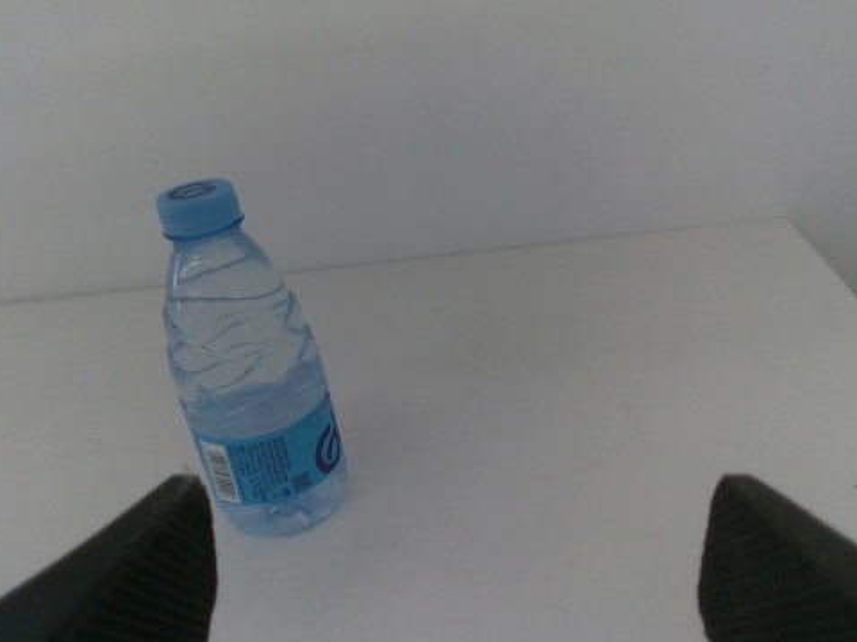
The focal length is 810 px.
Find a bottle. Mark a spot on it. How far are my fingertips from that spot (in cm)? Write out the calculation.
Where the fingertips would meet: pixel (461, 535), depth ≈ 11.9 cm
Bottle: pixel (247, 386), depth ≈ 34.3 cm
Forward = object depth - fingertip depth = 34.3 - 11.9 = 22.4 cm
Right of the fingertips ≈ -7.8 cm
Down from the fingertips ≈ -0.4 cm
Straight-line distance = √(forward² + right² + down²) = √(22.4² + (-7.8)² + (-0.4)²) = 23.7 cm
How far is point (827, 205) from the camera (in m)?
0.611
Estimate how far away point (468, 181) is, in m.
0.617
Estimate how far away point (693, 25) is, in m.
0.550
